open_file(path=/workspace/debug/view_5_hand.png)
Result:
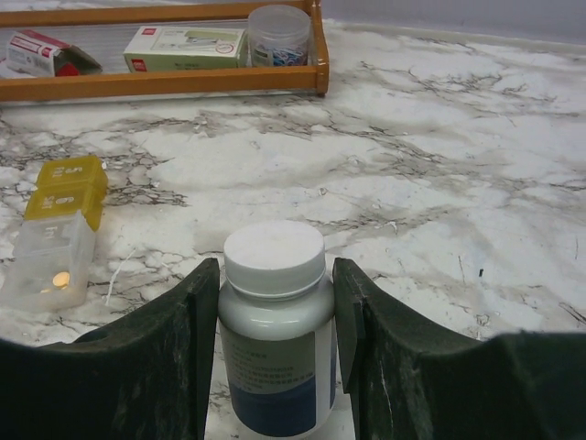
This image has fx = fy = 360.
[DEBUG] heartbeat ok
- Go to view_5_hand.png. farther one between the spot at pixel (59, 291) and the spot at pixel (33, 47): The spot at pixel (33, 47)
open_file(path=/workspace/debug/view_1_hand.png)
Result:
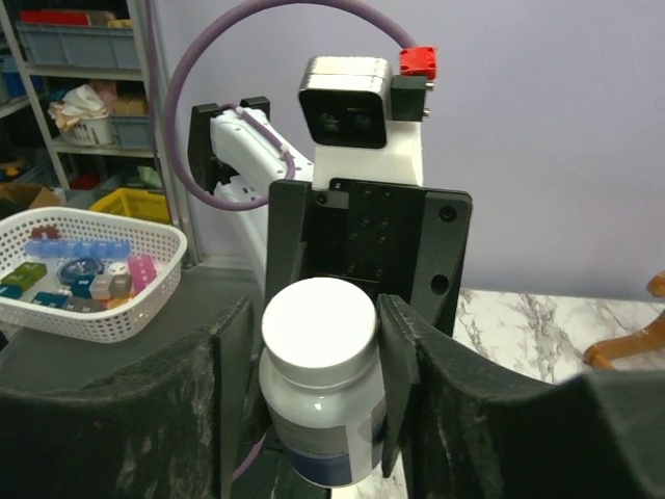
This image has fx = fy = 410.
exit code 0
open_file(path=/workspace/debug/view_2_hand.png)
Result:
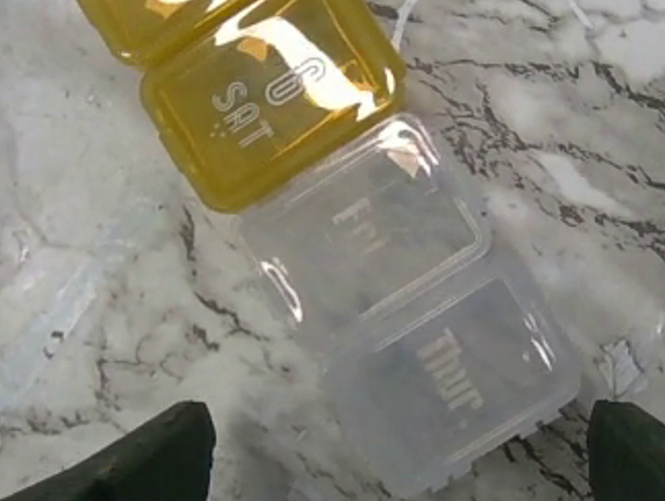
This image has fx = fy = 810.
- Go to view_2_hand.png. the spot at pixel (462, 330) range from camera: 0.136 metres
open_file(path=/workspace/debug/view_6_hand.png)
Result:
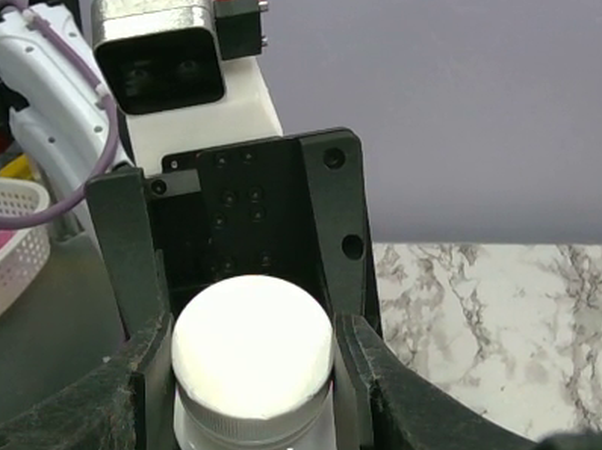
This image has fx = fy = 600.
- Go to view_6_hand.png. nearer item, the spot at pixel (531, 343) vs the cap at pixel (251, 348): The cap at pixel (251, 348)
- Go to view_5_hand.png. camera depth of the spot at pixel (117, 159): 0.291 metres
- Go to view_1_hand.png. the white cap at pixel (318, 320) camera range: 0.135 metres
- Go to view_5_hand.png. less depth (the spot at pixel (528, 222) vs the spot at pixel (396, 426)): The spot at pixel (396, 426)
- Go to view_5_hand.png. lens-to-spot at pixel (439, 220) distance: 0.253 metres
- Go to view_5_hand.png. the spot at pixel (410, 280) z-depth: 0.225 metres
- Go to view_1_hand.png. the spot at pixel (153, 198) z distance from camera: 2.064 metres
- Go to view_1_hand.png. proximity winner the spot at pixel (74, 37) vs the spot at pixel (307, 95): The spot at pixel (307, 95)
